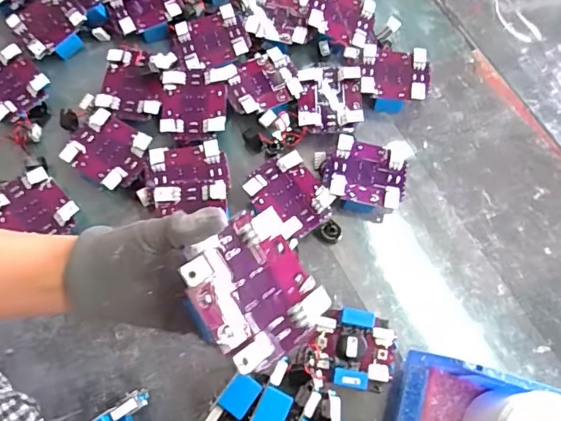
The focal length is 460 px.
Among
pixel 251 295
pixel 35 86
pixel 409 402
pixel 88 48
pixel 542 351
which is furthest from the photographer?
pixel 88 48

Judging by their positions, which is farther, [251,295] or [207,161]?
[207,161]

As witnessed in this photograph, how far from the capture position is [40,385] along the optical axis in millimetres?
517

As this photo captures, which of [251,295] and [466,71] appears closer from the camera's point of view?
[251,295]

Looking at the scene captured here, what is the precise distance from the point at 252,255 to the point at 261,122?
31.0 centimetres

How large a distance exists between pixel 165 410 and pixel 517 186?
51.6cm

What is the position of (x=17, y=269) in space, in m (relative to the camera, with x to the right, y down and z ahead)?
(-0.186, 0.042, 0.328)

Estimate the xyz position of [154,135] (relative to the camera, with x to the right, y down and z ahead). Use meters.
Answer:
(-0.162, -0.097, 0.597)

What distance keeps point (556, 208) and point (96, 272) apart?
0.558m

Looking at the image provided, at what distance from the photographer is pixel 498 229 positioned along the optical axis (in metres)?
0.588

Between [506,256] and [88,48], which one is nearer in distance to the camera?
[506,256]

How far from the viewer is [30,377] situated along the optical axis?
1.707 feet

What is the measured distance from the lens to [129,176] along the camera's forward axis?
576 mm

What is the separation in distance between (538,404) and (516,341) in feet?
0.413

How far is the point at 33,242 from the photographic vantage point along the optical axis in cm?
34.0

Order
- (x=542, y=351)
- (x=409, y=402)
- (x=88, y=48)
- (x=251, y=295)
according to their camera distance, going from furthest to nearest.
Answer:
(x=88, y=48) → (x=542, y=351) → (x=409, y=402) → (x=251, y=295)

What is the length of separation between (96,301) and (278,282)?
13.0cm

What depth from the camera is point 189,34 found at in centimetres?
65.0

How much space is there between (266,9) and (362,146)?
9.90 inches

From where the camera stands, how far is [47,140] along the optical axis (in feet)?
2.027

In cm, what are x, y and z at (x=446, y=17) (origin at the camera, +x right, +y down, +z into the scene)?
(24.7, -28.8, 69.2)

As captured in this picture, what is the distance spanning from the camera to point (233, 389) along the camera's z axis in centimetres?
44.4

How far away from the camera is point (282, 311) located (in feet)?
1.086
